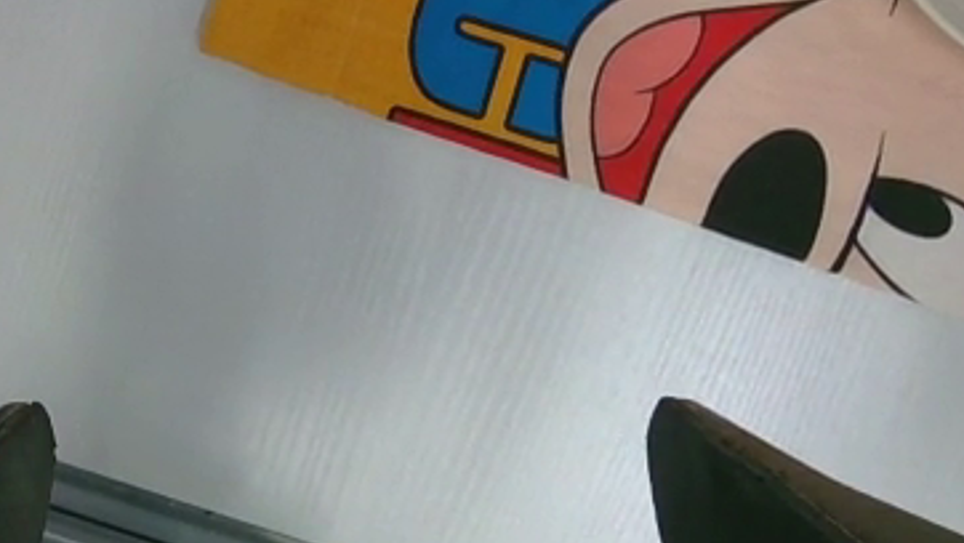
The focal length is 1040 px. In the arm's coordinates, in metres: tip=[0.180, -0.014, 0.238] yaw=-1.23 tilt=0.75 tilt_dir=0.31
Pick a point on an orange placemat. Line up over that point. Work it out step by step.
Orange placemat: pixel (744, 83)
Spot straight below the gripper: (338, 271)
Offset right in the picture: about 0.142 m
Offset up in the picture: about 0.065 m
Picture right, in the arm's axes = (cos(yaw), sin(yaw)) = (cos(-1.23), sin(-1.23)) = (0.334, -0.942)
Picture up, in the arm's axes = (-sin(yaw), cos(yaw)) = (0.942, 0.334)
Move = offset right * picture right + offset up * picture up = 0.142 * (0.334, -0.942) + 0.065 * (0.942, 0.334) = (0.109, -0.112) m
Target = tip + move = (0.180, -0.014) + (0.109, -0.112) = (0.289, -0.126) m
Length of the move = sqrt(0.109^2 + (-0.112)^2) = 0.156 m
Lined up before the move (within 0.02 m)? 0.156 >= 0.02, so no
